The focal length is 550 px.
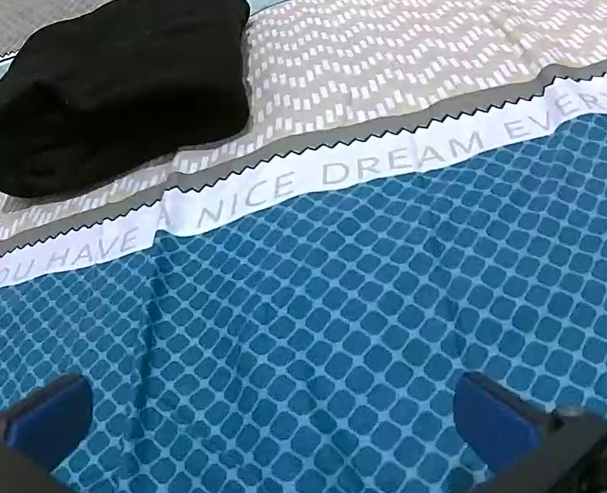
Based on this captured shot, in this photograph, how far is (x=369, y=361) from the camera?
21.2 centimetres

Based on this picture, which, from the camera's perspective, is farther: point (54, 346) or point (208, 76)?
point (208, 76)

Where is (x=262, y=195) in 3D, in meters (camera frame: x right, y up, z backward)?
(-0.022, 0.028, -0.302)

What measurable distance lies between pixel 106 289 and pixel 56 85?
15.1 centimetres

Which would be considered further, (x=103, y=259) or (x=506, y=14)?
(x=506, y=14)

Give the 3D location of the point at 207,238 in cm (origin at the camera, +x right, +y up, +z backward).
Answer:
(-5.1, 0.4, -29.5)

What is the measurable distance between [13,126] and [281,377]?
0.268 m

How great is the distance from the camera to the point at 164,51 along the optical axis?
357mm

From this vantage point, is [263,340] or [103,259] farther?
[103,259]

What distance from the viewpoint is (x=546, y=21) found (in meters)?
0.368

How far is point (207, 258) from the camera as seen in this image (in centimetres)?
28.5

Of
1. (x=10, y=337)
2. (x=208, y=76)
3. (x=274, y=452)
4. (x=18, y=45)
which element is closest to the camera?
(x=274, y=452)

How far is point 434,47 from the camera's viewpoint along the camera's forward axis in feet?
1.246

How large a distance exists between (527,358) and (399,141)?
0.507 ft

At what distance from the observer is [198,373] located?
23.4cm

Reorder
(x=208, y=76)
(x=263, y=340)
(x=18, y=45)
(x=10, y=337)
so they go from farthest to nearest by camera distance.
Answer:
(x=18, y=45)
(x=208, y=76)
(x=10, y=337)
(x=263, y=340)

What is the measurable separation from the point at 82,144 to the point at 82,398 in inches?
11.01

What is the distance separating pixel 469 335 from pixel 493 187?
0.272 ft

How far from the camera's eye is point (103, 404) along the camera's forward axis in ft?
0.755

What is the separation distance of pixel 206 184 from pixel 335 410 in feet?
0.587

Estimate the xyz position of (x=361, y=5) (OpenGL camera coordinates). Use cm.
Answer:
(5.5, 21.8, -47.0)

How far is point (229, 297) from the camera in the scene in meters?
0.257

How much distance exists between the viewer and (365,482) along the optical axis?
180mm
